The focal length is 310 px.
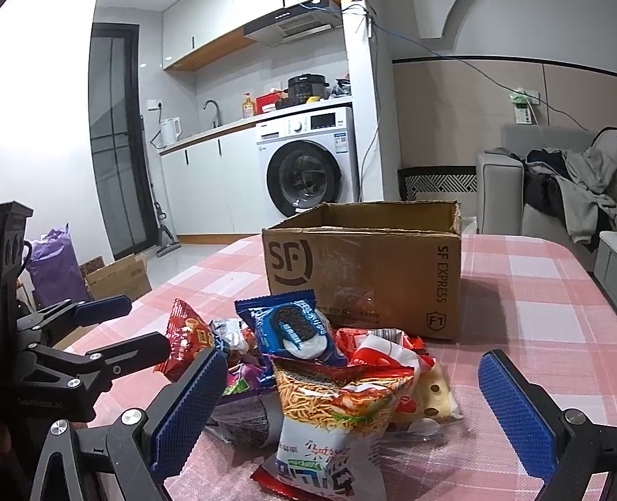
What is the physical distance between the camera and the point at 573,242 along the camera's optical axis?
120.5cm

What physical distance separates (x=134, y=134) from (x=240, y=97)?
1.266m

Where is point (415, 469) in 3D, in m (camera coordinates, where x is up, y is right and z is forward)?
(-0.170, 0.077, 0.180)

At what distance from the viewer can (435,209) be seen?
44.2 centimetres

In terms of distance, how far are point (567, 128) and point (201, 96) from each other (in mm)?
3918

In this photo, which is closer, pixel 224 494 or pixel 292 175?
pixel 224 494

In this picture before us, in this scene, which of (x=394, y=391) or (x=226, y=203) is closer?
(x=394, y=391)

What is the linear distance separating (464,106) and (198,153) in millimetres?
2538

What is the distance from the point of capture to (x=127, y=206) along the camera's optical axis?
2867mm

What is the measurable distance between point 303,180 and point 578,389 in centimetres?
229.7

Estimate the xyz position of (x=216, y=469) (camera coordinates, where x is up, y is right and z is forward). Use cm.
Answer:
(-18.8, -8.9, 20.7)

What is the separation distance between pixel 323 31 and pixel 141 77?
80.09 inches

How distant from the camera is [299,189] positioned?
7.847 ft

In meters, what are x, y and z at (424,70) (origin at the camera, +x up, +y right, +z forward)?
(1.595, 0.948, 2.175)

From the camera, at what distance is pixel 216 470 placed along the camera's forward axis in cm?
20.6

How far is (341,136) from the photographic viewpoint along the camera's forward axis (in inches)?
80.05

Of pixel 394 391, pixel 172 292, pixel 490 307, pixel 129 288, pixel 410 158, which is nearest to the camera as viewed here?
pixel 394 391

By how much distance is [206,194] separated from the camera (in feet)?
9.795

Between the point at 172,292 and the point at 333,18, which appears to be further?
the point at 333,18

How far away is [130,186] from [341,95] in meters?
2.370

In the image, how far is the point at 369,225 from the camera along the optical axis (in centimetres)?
50.5

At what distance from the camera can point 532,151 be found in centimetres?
164.4

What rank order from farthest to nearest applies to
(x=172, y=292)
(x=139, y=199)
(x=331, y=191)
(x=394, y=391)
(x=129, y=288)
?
(x=139, y=199) > (x=331, y=191) > (x=129, y=288) > (x=172, y=292) > (x=394, y=391)
